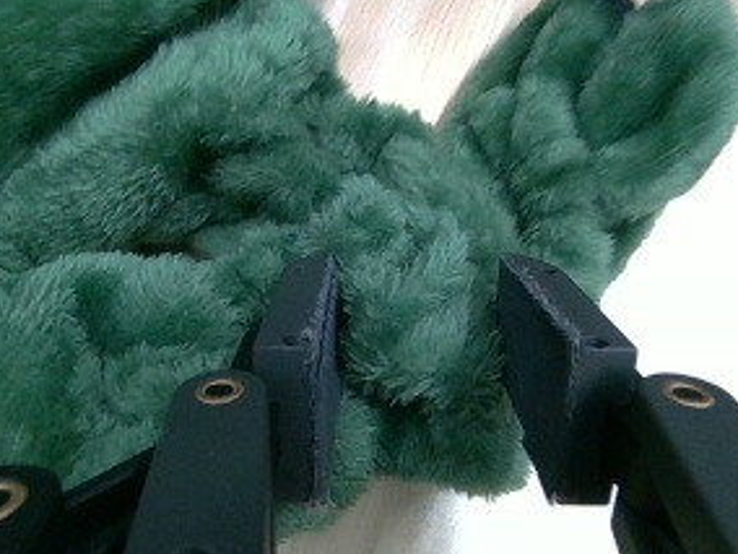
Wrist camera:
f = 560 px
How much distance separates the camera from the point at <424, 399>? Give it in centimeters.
9.4 cm
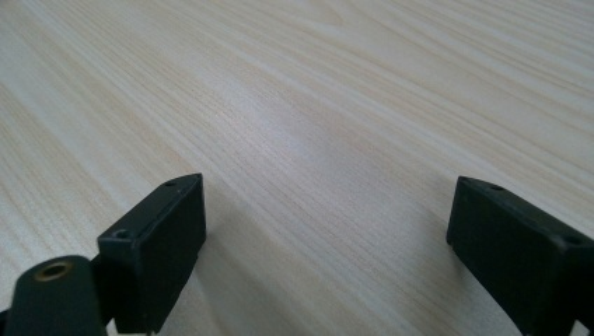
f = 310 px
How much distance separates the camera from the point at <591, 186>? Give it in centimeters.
11.1 cm
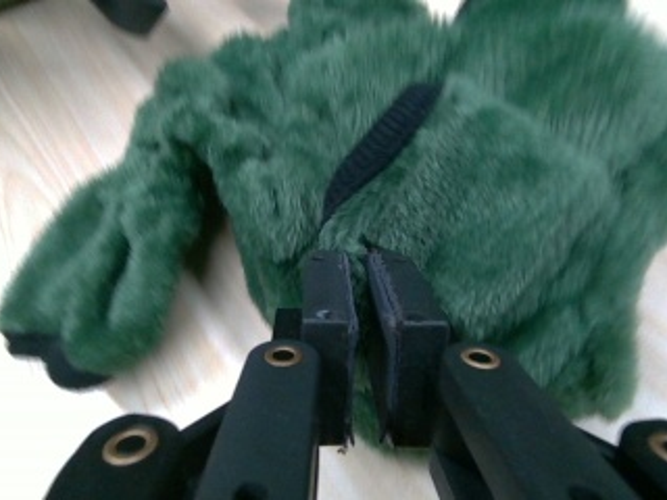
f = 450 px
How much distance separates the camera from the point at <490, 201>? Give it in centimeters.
10.0 cm
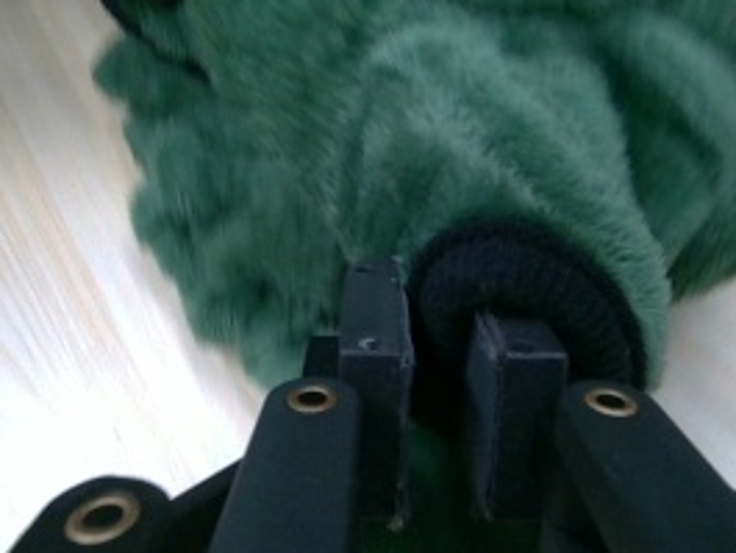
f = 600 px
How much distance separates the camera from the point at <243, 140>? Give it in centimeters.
15.0 cm
